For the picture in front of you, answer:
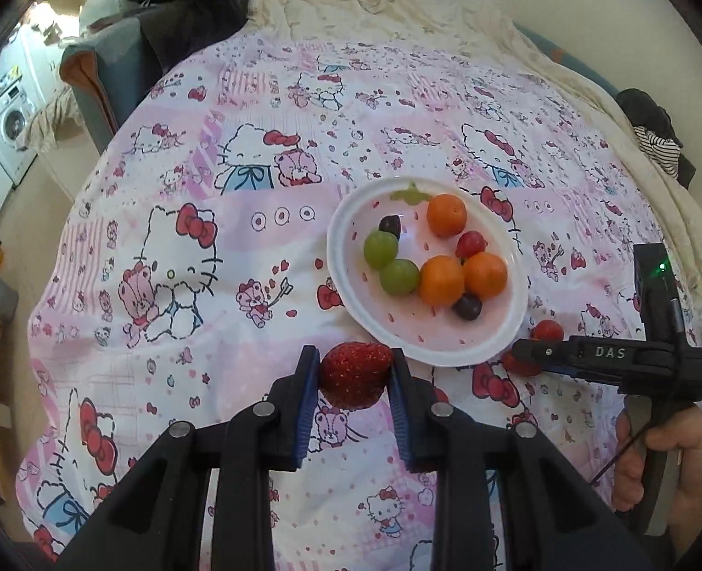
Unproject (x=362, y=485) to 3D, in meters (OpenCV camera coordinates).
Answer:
(0.008, 0.138, 0.160)

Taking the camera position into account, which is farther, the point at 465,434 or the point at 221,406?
the point at 221,406

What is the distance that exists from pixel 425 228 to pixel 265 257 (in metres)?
0.16

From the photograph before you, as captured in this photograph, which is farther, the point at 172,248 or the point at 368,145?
the point at 368,145

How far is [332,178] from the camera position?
26.8 centimetres

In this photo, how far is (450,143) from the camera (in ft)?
1.11

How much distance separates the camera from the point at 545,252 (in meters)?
0.29

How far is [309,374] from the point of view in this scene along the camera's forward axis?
0.10 meters

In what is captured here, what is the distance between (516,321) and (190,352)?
268 millimetres

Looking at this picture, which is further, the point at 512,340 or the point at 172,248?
the point at 512,340

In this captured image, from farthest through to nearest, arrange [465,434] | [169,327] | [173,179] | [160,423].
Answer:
[173,179] → [169,327] → [160,423] → [465,434]

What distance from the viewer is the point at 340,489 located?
0.16 meters

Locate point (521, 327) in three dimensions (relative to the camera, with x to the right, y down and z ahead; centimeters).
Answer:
(16.7, 4.1, 23.9)

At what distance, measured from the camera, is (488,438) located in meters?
0.07

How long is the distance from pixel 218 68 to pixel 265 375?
455 millimetres

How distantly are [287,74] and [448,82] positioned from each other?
12.34 inches

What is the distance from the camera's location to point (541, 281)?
266 millimetres

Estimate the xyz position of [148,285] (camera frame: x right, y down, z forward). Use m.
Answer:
(-0.171, 0.000, 0.195)

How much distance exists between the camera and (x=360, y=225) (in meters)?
0.26

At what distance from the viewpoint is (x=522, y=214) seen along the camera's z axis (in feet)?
0.96

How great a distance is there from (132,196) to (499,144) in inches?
19.36

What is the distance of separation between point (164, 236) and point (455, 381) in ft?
0.91

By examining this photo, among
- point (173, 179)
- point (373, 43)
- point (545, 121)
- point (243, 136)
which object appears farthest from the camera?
point (373, 43)
